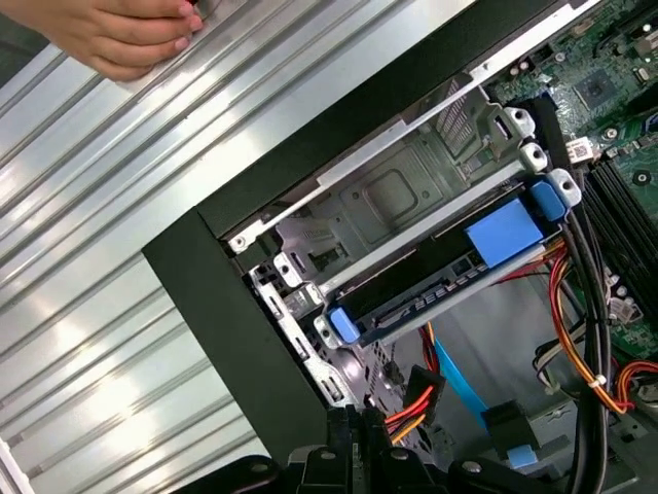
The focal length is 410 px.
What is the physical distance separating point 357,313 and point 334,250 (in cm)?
11.9

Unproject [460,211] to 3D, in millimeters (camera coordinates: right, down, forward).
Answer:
(60, -18, 188)

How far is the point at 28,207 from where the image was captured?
0.400 m

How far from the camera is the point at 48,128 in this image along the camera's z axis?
1.269 feet

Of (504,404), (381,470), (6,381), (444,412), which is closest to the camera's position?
(381,470)

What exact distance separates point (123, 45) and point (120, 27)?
0.68 inches

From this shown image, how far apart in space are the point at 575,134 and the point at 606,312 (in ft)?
0.438

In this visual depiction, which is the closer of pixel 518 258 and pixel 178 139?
pixel 518 258

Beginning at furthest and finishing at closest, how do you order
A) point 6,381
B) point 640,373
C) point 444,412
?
point 6,381, point 444,412, point 640,373

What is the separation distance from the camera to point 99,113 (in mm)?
377

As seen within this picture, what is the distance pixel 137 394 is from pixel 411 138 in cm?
35.3

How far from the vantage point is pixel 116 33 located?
322 mm

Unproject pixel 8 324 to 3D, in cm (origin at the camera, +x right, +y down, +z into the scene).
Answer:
(-33.2, 7.6, 41.6)

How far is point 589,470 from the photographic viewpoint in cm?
21.6

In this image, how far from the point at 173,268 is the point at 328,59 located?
238 mm

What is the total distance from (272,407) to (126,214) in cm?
28.0

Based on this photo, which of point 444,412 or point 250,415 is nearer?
point 250,415

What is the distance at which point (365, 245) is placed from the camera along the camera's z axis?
0.343m

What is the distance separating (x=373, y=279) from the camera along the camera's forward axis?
19.2 centimetres

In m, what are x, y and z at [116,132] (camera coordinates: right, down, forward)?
(-0.199, -0.111, 0.377)

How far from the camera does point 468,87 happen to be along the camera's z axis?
0.540 ft

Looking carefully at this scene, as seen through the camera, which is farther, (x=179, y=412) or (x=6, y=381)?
(x=6, y=381)

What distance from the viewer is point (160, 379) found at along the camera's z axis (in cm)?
39.2
